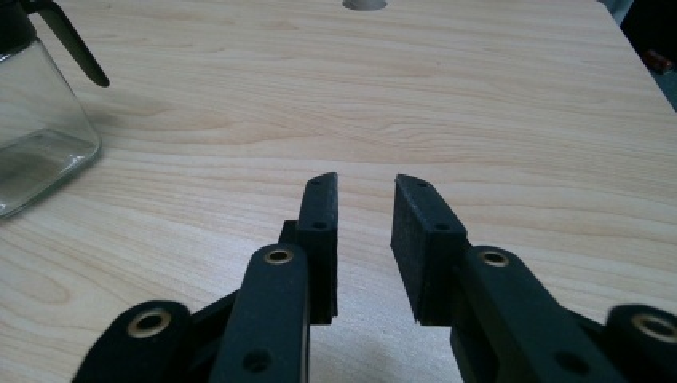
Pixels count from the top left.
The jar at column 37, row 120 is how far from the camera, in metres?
0.18 metres
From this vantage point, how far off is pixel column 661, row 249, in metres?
0.16 metres
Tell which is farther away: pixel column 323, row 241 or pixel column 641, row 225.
pixel column 641, row 225
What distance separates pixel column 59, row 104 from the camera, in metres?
0.18 metres
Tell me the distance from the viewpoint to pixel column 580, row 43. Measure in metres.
0.31 metres
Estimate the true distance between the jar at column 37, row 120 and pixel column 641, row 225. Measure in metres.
0.31 metres
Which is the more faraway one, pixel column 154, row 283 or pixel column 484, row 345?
pixel column 154, row 283
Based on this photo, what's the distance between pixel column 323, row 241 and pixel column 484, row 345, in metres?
0.04 metres
